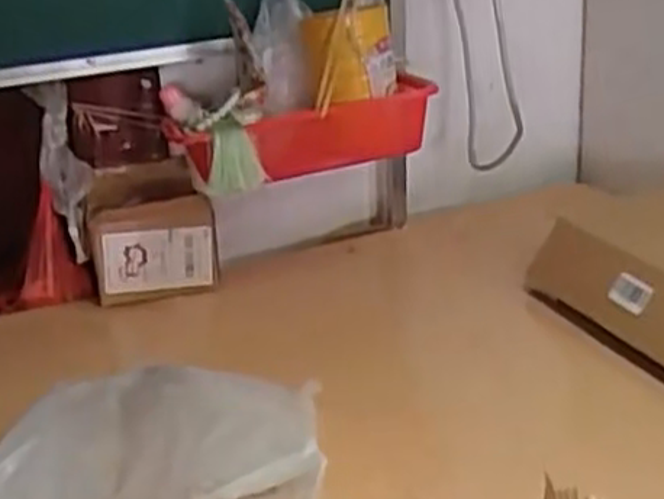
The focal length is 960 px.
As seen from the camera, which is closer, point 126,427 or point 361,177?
point 126,427

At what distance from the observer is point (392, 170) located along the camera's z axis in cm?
145.2

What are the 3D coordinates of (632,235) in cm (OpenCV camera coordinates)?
(38.8, -1.8, 124.8)

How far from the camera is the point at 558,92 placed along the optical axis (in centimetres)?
146.1

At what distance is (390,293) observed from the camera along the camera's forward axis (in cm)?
126.1

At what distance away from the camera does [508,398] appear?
114.0 cm

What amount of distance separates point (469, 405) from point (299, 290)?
0.908ft

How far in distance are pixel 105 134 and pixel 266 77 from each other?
239mm

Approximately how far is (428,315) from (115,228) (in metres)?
0.41

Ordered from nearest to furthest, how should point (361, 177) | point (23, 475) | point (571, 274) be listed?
1. point (23, 475)
2. point (571, 274)
3. point (361, 177)

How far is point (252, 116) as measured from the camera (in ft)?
3.58

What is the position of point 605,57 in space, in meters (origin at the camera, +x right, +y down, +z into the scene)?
(0.396, -0.278, 1.403)

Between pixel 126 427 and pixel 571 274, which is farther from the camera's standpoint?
pixel 571 274

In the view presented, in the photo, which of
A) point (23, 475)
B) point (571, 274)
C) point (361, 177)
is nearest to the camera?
point (23, 475)

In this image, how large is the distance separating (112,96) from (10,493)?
2.171 feet

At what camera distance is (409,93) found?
1.09 metres

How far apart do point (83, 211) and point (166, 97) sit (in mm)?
177

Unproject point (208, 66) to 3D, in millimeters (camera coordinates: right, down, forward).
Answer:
(-159, -236, 1238)

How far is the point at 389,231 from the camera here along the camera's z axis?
52.66 inches

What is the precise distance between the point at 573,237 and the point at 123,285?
1.778 feet

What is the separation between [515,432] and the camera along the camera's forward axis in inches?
43.61

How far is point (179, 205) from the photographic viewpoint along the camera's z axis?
114.2 centimetres
